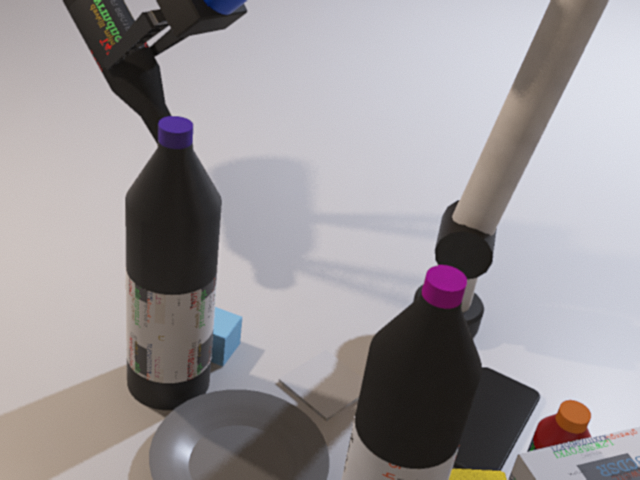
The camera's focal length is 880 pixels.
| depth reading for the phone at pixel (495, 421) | 0.94 meters |
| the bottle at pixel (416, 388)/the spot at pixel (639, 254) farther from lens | The spot at pixel (639, 254) |
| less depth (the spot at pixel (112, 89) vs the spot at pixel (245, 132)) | The spot at pixel (112, 89) |
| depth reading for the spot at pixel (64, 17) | 1.67 meters |
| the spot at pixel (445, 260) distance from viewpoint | 0.98 meters |
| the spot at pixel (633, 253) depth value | 1.25 meters |
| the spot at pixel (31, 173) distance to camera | 1.23 meters |
